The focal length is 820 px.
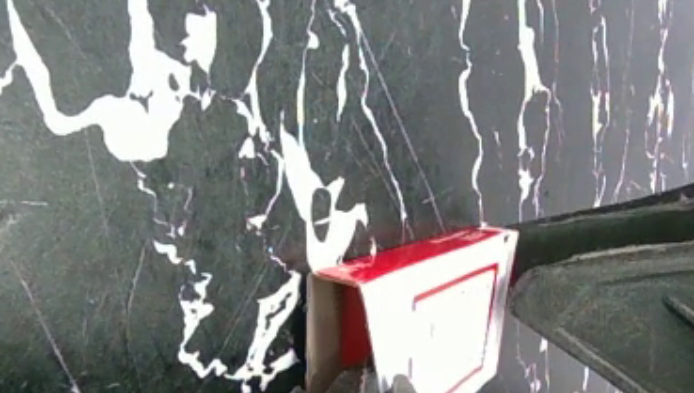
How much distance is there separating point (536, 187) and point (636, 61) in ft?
0.355

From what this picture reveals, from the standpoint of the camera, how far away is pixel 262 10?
12.3 cm

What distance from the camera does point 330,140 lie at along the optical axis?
0.142 metres

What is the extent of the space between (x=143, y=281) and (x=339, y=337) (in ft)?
0.157

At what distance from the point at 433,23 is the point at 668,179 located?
0.283m

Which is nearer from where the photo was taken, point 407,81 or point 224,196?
point 224,196

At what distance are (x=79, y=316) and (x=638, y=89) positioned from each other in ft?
0.901

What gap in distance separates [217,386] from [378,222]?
2.01 inches

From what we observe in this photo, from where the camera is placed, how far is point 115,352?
0.106 meters

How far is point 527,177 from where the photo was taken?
23.0 centimetres

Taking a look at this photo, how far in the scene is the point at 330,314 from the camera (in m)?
0.145

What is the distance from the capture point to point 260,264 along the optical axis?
13.0 centimetres

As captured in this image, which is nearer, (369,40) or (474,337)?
(369,40)

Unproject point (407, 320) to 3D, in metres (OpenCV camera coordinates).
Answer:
(0.011, 0.023, 0.151)

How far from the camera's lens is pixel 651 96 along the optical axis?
34.9 centimetres

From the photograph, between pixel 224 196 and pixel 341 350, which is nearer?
pixel 224 196

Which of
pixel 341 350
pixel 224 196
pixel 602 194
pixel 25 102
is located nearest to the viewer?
pixel 25 102

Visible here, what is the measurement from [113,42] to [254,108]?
0.028m

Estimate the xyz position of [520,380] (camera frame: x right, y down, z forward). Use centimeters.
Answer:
(5.6, 6.0, 25.6)

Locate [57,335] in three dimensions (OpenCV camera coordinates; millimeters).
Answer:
(-35, 17, 98)

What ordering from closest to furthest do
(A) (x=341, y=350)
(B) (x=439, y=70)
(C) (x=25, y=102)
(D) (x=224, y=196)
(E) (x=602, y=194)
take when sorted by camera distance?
(C) (x=25, y=102) < (D) (x=224, y=196) < (A) (x=341, y=350) < (B) (x=439, y=70) < (E) (x=602, y=194)

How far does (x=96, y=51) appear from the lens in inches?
3.86

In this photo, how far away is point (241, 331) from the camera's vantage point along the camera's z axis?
0.421 feet
